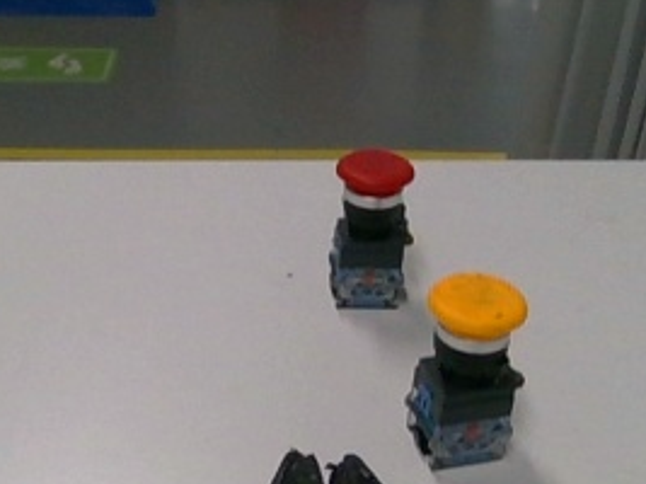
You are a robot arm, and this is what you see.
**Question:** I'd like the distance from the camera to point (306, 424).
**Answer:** Roughly 16.5 inches

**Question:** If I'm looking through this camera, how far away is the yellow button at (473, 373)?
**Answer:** Roughly 14.8 inches

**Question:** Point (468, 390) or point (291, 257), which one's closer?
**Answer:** Point (468, 390)

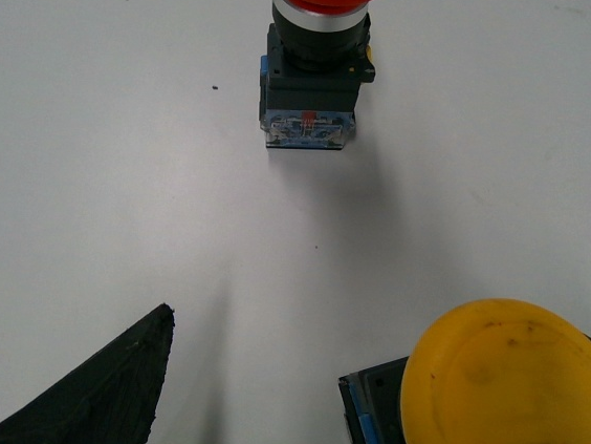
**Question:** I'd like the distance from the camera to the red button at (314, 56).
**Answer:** Roughly 4.9 inches

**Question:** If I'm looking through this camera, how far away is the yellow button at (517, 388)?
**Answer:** Roughly 2.5 inches

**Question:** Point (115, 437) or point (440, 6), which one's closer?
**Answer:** Point (115, 437)

